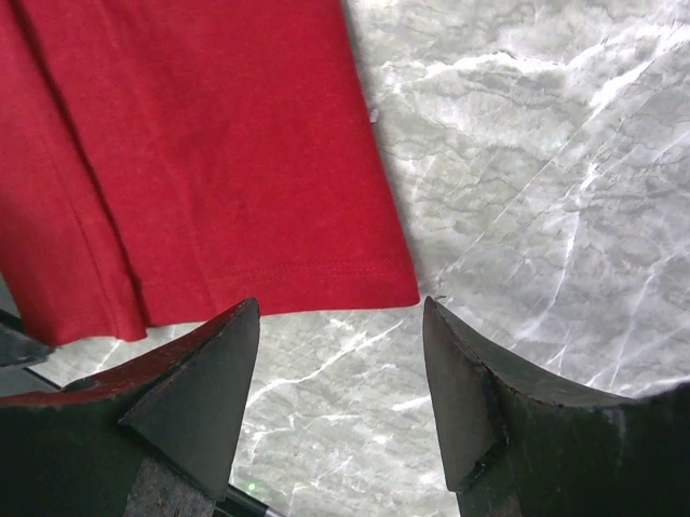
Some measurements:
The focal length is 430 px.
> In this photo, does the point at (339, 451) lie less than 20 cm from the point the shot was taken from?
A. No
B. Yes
A
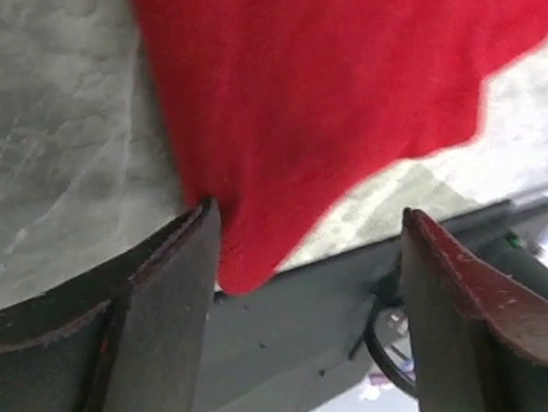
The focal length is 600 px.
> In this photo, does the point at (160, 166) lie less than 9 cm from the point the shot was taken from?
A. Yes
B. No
B
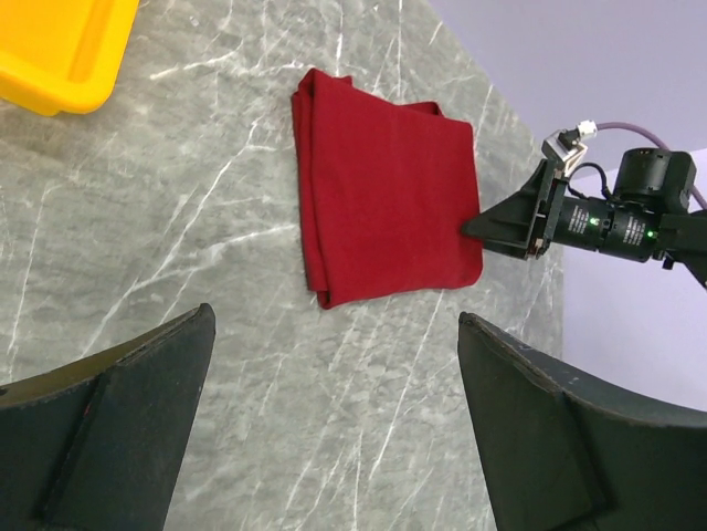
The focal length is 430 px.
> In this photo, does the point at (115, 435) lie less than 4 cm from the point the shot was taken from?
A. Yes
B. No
B
